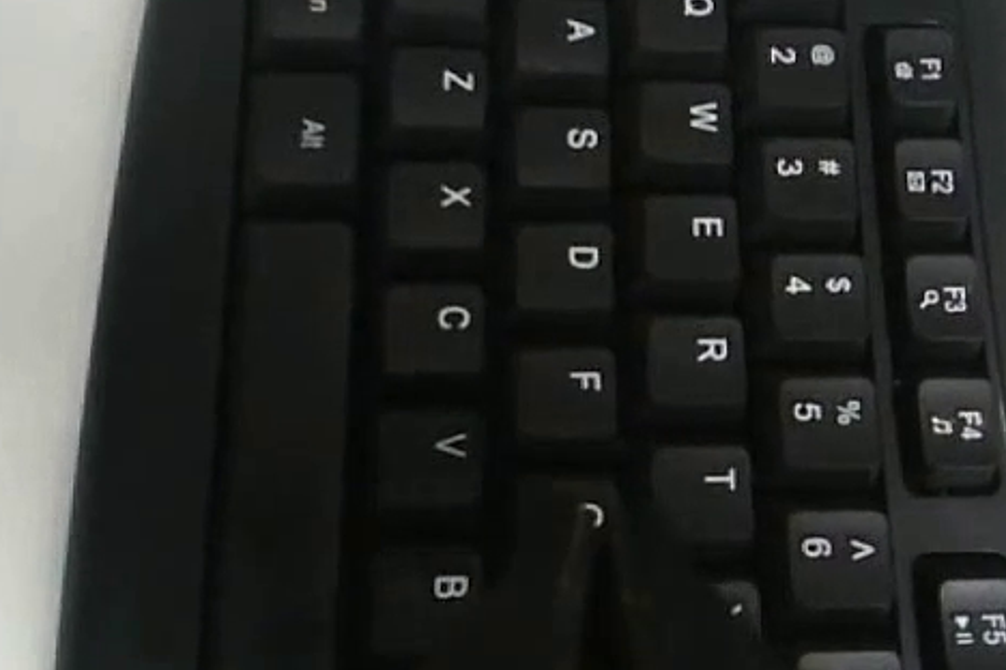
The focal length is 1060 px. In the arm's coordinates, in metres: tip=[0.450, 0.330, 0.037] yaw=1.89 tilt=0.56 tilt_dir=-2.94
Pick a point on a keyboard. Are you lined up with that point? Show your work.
Keyboard: at (602, 185)
Where the gripper would land: (579, 619)
Gap right in the image ≈ 0.003 m
Gap up in the image ≈ 0.063 m
Image right, in the arm's axes = (cos(yaw), sin(yaw)) = (cos(1.89), sin(1.89)) = (-0.314, 0.949)
Image up, in the arm's axes = (-sin(yaw), cos(yaw)) = (-0.949, -0.314)
Move = gap right × image right + gap up × image up = 0.003 × (-0.314, 0.949) + 0.063 × (-0.949, -0.314) = (-0.061, -0.017) m
New position = tip + move = (0.450, 0.330) + (-0.061, -0.017) = (0.389, 0.313) m
Distance to move = √((-0.061)² + (-0.017)²) = 0.063 m
Lined up (within 0.02 m)? 0.063 ≥ 0.02, so no
